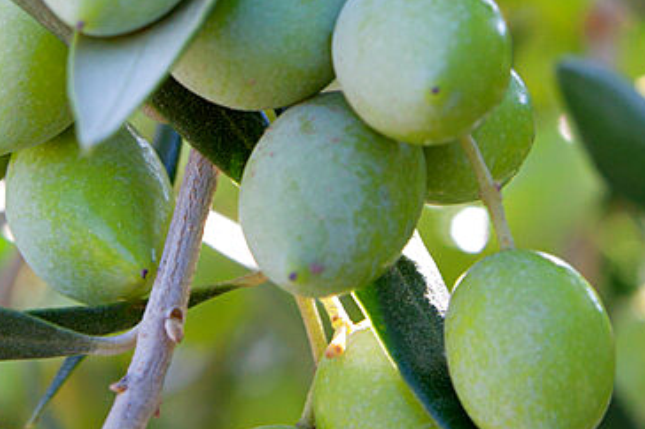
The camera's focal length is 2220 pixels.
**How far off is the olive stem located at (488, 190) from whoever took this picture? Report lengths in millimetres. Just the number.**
222

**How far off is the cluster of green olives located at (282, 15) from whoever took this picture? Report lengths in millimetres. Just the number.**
209

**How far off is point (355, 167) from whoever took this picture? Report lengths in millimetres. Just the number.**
205

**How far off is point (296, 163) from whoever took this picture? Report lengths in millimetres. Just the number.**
206

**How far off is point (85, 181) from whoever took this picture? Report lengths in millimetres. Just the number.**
223

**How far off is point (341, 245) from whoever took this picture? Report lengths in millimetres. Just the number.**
205

